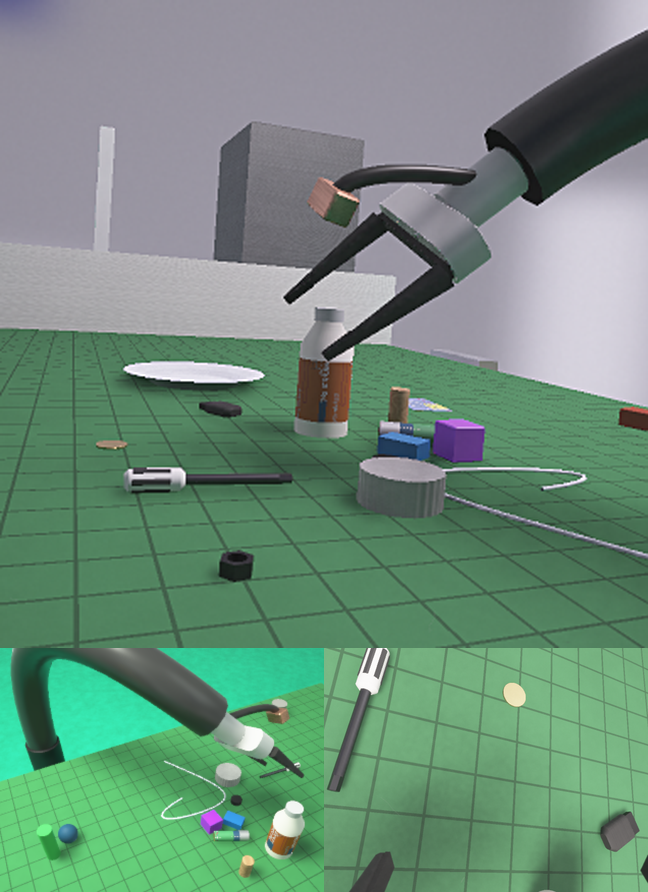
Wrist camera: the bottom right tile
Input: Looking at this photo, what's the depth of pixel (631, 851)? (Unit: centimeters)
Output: Roughly 26.7 cm
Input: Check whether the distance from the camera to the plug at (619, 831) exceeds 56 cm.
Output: Nope
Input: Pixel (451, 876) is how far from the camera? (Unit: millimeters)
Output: Roughly 191 mm
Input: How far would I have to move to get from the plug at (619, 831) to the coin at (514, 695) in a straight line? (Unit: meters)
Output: Roughly 0.173 m
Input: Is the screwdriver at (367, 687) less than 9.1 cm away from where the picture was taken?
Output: Nope
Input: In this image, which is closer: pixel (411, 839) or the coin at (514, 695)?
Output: Pixel (411, 839)
